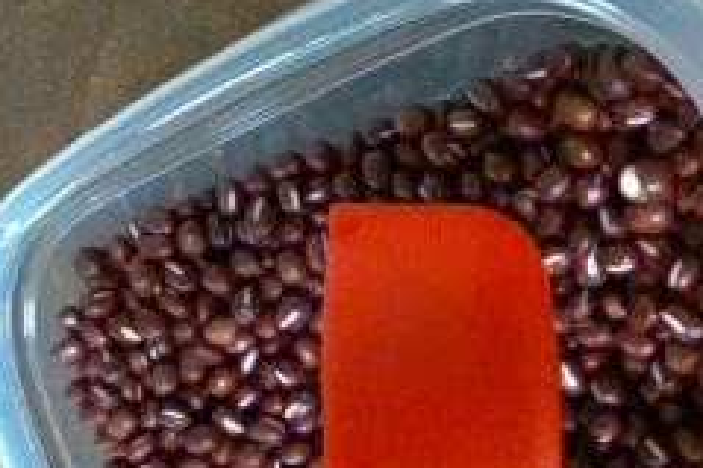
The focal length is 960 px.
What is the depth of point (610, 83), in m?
0.149
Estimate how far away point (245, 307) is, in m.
0.187
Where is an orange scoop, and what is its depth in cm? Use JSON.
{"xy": [442, 398], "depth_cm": 10.5}
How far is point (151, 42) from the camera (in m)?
0.249
